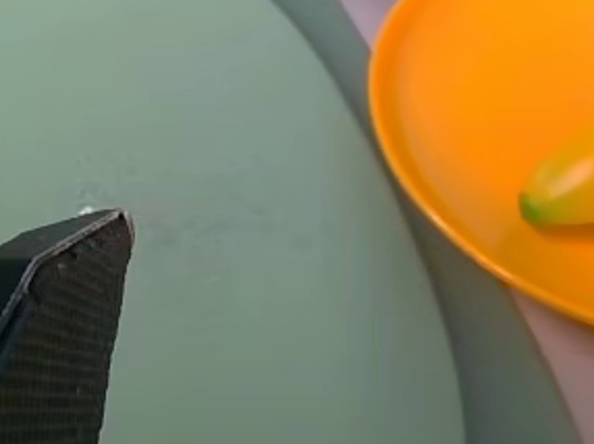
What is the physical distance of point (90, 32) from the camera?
314mm

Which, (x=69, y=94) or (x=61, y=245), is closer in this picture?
(x=61, y=245)

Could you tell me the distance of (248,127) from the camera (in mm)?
276

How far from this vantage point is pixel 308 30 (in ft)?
1.011

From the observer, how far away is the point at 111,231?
0.095 metres

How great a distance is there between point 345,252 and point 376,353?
0.035 m

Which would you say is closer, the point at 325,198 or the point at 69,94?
the point at 325,198

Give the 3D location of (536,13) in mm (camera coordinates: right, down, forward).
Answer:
(90, -78, 299)

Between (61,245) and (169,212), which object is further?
(169,212)

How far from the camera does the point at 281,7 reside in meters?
0.317

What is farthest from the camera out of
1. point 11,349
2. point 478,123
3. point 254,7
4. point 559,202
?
point 254,7

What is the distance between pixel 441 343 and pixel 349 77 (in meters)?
0.112

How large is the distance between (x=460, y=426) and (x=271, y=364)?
2.05 inches

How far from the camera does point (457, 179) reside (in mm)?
249

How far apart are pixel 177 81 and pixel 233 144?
0.129ft

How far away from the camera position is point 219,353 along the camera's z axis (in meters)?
0.225

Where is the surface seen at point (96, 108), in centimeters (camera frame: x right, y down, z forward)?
(-7.0, -4.0, 28.9)

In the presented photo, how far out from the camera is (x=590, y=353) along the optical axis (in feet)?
0.707

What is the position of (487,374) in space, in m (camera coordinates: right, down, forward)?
(0.050, 0.039, 0.213)

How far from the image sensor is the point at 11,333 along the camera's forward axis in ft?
0.225

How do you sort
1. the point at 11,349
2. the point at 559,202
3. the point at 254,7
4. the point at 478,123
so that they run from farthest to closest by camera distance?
the point at 254,7, the point at 478,123, the point at 559,202, the point at 11,349

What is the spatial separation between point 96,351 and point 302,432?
127mm

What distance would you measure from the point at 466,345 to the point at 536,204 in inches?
1.87
